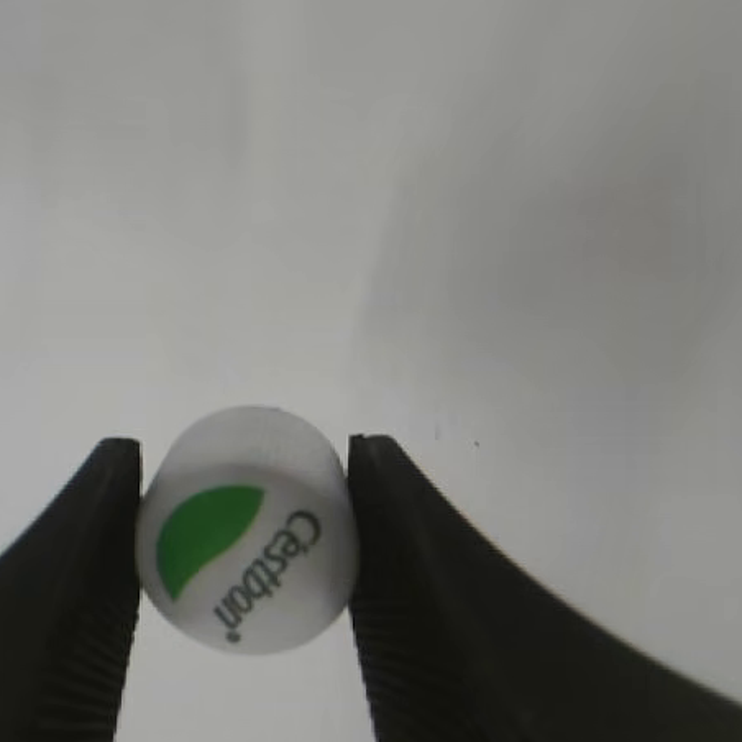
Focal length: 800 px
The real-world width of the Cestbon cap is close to three centimetres.
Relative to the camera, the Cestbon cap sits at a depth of eleven centimetres.
